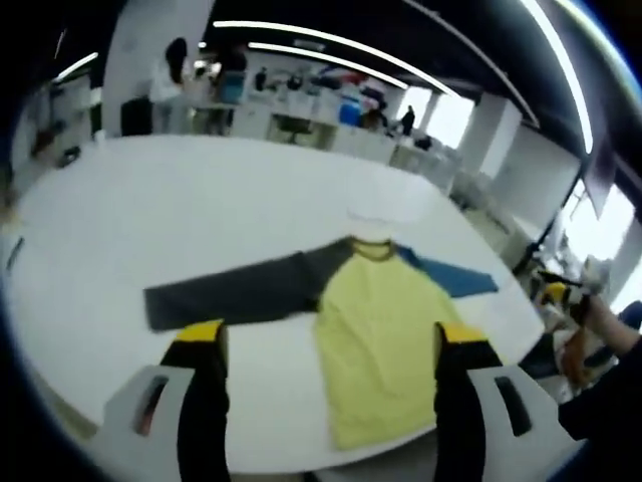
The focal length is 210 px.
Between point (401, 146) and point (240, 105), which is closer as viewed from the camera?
point (240, 105)

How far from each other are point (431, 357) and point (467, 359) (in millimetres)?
338

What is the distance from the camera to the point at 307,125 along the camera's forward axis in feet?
9.784

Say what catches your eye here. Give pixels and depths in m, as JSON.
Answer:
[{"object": "shirt", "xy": [376, 336], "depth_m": 0.337}, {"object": "dark grey sleeve", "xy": [231, 291], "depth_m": 0.328}, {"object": "blue sleeve", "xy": [456, 276], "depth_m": 0.547}, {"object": "white table", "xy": [150, 201], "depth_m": 0.423}]

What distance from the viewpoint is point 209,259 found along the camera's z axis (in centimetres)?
36.4

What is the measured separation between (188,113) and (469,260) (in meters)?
3.087

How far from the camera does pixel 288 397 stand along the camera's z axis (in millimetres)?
227

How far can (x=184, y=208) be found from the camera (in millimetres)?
447

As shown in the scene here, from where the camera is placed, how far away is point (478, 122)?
10.702 ft

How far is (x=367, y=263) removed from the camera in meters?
0.483

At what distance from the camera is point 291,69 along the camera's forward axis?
4859mm

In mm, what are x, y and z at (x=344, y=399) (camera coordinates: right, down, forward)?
(22, 236, 242)

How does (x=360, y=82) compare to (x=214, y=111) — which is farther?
(x=360, y=82)

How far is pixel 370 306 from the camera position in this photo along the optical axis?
0.382 metres

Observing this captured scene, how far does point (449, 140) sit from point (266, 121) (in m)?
4.646

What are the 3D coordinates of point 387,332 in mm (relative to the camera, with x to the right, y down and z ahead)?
(106, 176, 349)

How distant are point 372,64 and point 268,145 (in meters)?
6.031

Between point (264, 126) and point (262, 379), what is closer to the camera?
point (262, 379)
